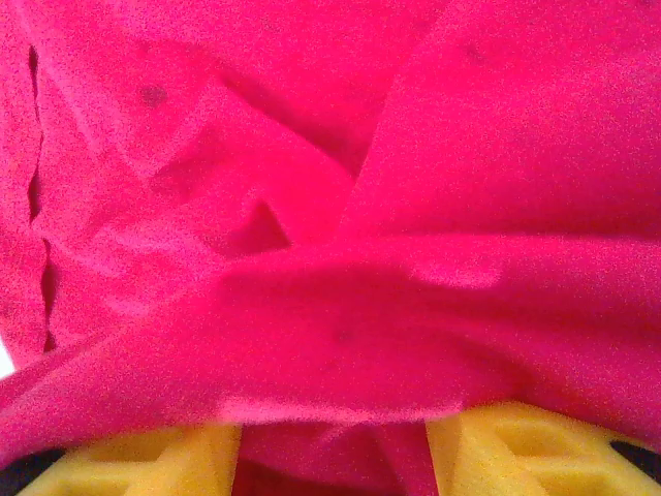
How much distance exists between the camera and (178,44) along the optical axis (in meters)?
0.166

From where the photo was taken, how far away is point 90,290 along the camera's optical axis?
227 mm

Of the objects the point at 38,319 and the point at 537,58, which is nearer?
the point at 537,58

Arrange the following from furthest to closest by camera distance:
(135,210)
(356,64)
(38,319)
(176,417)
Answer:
(38,319)
(135,210)
(356,64)
(176,417)

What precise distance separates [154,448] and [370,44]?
0.416ft

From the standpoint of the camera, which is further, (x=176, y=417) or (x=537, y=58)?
(x=537, y=58)

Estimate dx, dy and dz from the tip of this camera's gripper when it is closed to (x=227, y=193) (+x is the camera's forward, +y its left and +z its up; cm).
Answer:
(6.9, 4.0, 5.7)

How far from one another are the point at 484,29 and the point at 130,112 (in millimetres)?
151

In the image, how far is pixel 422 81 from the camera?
106mm

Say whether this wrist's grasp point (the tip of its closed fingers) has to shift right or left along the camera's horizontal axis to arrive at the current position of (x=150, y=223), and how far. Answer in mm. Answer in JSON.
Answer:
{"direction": "left", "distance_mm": 82}

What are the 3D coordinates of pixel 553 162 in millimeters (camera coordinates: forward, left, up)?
(90, -51, 19)

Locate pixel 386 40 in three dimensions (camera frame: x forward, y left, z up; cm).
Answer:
(12.9, -2.0, 6.7)

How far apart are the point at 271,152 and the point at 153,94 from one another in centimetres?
6.9

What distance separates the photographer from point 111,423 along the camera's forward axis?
2.50 inches

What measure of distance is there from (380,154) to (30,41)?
227 millimetres

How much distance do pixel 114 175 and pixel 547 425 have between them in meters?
0.204

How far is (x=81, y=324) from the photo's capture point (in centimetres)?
23.5

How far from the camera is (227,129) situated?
156mm

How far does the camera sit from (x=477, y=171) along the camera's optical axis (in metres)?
0.093

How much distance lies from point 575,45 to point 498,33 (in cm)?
1.8

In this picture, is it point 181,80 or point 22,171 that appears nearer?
point 181,80

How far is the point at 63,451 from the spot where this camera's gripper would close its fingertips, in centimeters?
5.2

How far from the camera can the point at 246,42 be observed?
0.151m

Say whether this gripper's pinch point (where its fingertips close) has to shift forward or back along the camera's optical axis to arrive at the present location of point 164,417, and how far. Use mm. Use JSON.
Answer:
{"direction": "back", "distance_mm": 26}

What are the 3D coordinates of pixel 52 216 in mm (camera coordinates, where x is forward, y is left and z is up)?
(229, 156, 19)

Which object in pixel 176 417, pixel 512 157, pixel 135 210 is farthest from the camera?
pixel 135 210

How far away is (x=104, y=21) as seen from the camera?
17.9 centimetres
